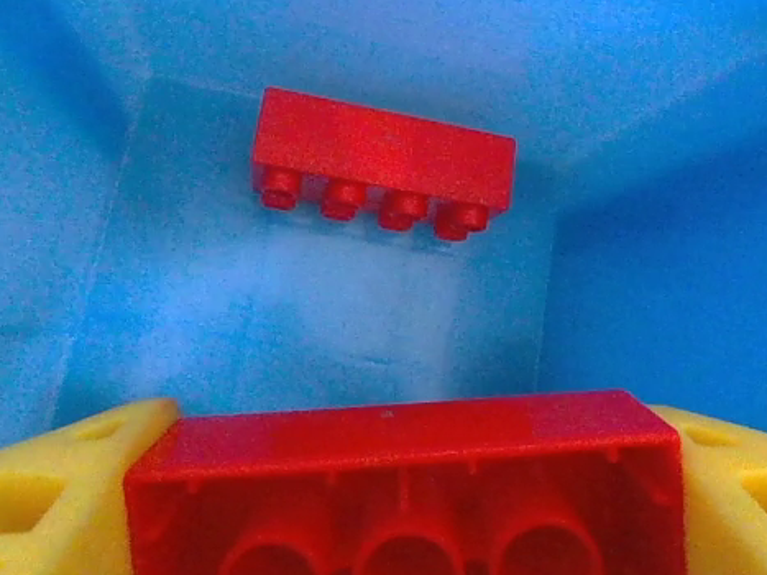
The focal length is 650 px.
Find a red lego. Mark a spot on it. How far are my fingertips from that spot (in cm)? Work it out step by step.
Where the fingertips would meet: pixel (404, 443), depth: about 9.3 cm
Red lego: pixel (345, 158), depth: about 15.1 cm
Forward = object depth - fingertip depth = 15.1 - 9.3 = 5.8 cm
Right of the fingertips: about -1.3 cm
Down from the fingertips: about -4.5 cm
Distance = sqrt(forward^2 + right^2 + down^2) = sqrt(5.8^2 + (-1.3)^2 + (-4.5)^2) = 7.5 cm
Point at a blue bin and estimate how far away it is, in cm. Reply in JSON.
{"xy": [677, 18], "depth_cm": 11.2}
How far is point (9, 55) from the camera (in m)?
0.108
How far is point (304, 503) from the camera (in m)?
0.068
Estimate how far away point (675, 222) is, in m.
0.135
